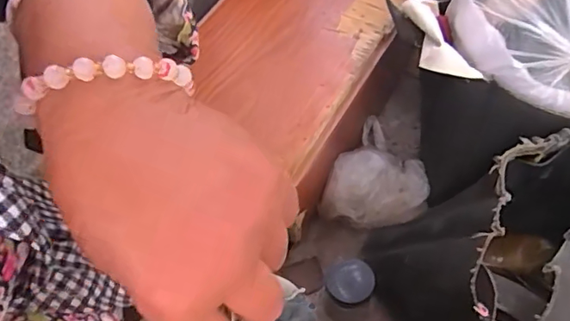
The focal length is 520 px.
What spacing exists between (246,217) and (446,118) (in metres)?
0.513

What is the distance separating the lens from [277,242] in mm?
215

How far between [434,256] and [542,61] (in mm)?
251

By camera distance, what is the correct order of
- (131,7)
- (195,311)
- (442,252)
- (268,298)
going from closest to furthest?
1. (195,311)
2. (268,298)
3. (131,7)
4. (442,252)

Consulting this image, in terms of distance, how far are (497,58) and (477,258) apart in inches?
9.95

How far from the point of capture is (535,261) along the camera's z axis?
2.055 feet

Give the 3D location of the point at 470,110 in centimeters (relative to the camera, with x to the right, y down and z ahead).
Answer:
(22.5, -5.8, 63.5)

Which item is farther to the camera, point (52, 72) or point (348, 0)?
point (348, 0)

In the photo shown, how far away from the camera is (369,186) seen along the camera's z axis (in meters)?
0.749

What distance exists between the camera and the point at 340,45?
0.735m

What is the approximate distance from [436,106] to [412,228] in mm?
156

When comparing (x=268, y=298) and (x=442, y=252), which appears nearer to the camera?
(x=268, y=298)

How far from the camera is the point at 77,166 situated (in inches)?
7.57

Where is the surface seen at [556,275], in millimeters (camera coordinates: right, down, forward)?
(268, 113, 497)

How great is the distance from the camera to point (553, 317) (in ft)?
1.621

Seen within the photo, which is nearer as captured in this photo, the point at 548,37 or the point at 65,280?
the point at 65,280

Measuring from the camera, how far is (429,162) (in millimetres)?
715

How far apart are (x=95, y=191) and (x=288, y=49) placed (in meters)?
0.588

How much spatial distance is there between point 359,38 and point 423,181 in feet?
0.707

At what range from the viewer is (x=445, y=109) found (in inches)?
25.61

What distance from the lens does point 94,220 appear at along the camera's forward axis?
18.8 centimetres

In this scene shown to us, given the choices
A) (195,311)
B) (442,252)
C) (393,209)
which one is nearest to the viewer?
(195,311)

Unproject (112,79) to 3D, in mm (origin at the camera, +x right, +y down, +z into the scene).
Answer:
(-62, -28, 198)
